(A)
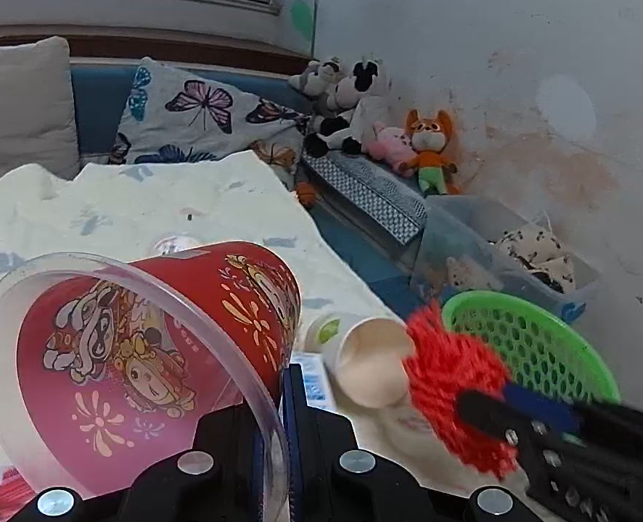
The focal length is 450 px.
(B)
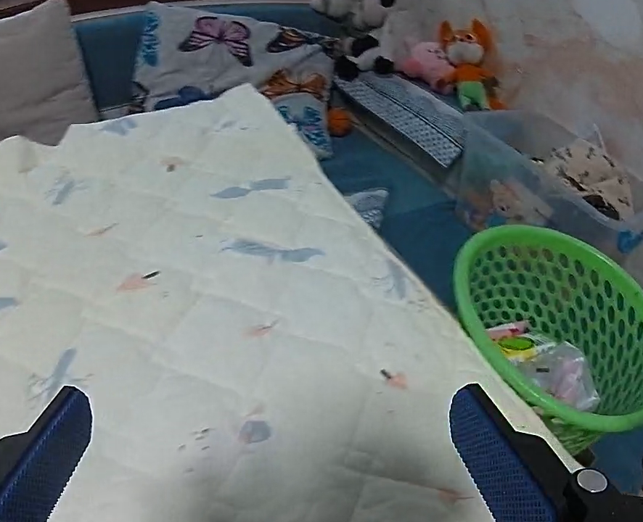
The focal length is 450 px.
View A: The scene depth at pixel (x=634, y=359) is 90.9cm.
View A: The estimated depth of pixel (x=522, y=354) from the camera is 61.1cm.
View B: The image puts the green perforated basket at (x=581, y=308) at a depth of 50.1cm.
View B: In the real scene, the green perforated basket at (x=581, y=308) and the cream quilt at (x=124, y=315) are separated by 52.0cm, point to point.
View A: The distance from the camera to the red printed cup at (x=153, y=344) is 14.0cm.
